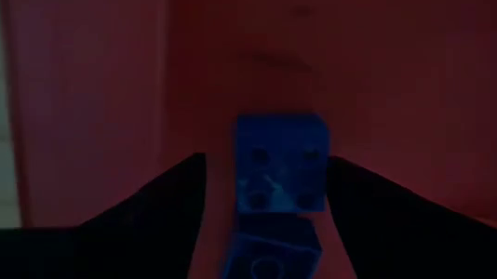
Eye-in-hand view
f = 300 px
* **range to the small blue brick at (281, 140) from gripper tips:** 0.4 in
